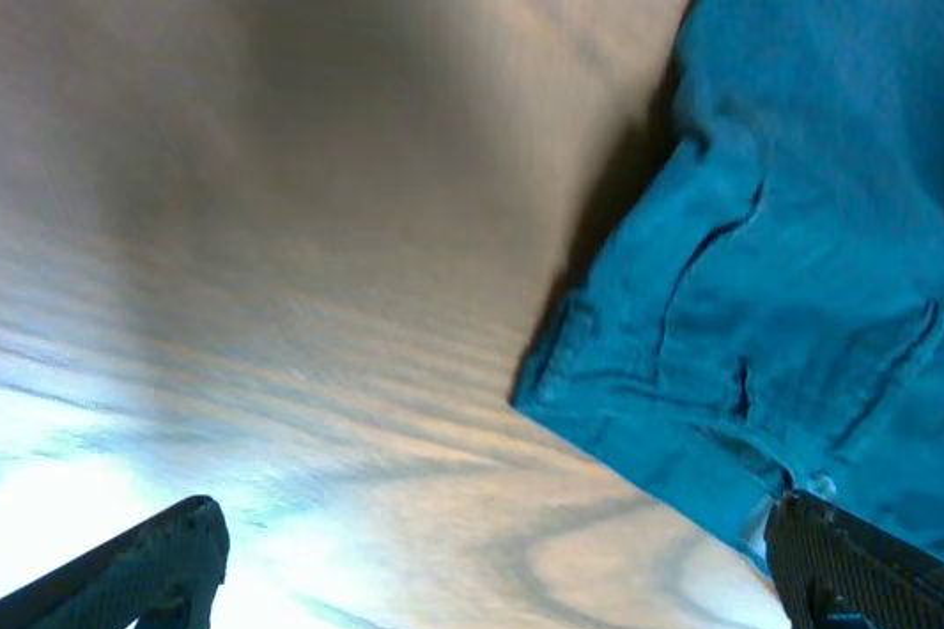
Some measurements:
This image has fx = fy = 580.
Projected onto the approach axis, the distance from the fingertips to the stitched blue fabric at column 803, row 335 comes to two hundred twenty millimetres.
